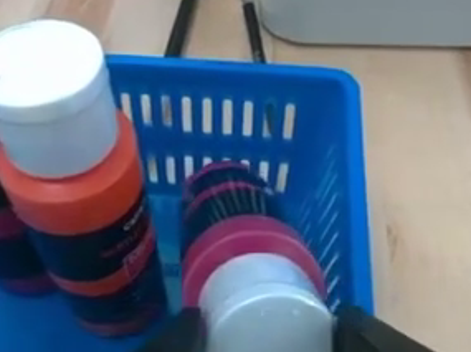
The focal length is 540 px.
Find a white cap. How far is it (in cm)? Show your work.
Location: (40, 68)
Edges: (27, 24), (61, 176)
Span in pixels = sqrt((61 - 27)^2 + (176 - 24)^2) = 156 px
Physical span: about 3.2 cm
Distance from the camera = focal length * physical span / span in pixels = 540 * 3.2 / 156 = 11.1 cm
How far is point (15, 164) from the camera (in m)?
0.12
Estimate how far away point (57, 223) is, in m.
0.12
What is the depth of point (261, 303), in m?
0.10
